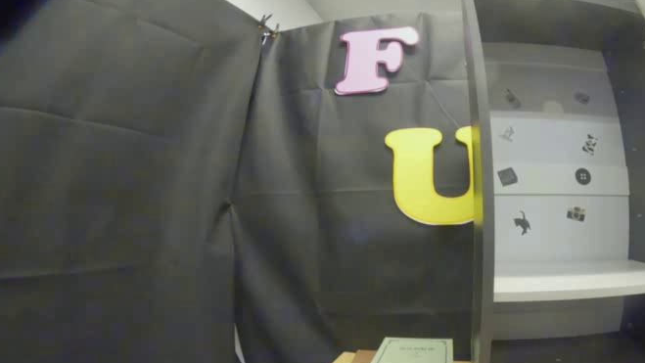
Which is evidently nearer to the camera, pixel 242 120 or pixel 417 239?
pixel 417 239

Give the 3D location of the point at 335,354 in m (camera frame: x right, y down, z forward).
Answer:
(0.007, 0.627, 0.873)

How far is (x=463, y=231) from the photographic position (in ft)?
2.521

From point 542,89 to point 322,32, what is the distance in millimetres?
905

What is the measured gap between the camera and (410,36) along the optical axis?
1037 millimetres

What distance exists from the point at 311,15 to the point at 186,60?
2054 millimetres

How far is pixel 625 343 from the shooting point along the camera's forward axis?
12.68 inches

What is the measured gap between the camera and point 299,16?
231.5 cm

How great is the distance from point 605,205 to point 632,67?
1.274 ft

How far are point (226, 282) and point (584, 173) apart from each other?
1093mm

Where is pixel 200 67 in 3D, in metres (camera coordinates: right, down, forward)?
(-0.464, -0.467, 1.000)

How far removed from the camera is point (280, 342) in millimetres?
934

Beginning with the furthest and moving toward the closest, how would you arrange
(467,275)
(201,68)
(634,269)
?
(201,68) → (467,275) → (634,269)

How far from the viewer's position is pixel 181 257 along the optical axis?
2.781 feet

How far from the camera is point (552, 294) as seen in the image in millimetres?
296

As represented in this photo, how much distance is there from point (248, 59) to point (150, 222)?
0.830 m

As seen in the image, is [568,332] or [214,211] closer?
[568,332]

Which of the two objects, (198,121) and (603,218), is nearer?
(603,218)

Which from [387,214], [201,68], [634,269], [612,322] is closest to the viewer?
[634,269]

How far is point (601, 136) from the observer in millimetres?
512

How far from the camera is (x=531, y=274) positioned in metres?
0.405

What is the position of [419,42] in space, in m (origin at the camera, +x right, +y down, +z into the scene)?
(0.312, -0.599, 1.023)

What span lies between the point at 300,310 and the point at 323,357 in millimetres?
198
